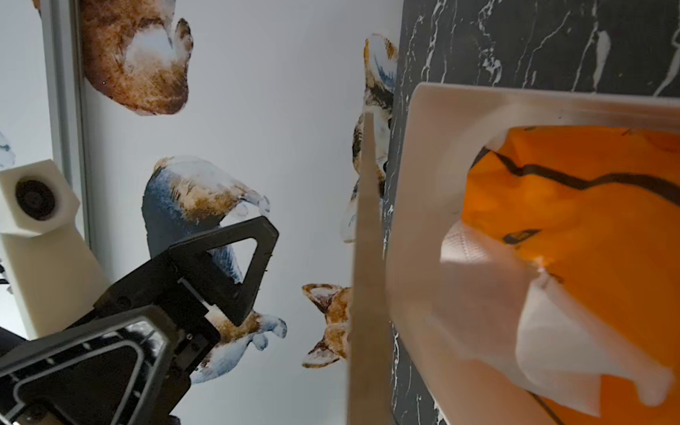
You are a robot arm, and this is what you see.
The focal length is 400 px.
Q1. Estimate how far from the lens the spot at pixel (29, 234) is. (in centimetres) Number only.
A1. 20.7

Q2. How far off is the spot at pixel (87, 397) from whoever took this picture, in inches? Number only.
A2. 6.9

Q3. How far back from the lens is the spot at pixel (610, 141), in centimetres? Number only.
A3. 12.4

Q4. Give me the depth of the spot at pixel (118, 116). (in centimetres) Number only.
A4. 55.8

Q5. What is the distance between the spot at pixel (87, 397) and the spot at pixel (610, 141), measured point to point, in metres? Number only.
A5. 0.227

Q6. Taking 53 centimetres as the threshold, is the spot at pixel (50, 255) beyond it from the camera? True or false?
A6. false

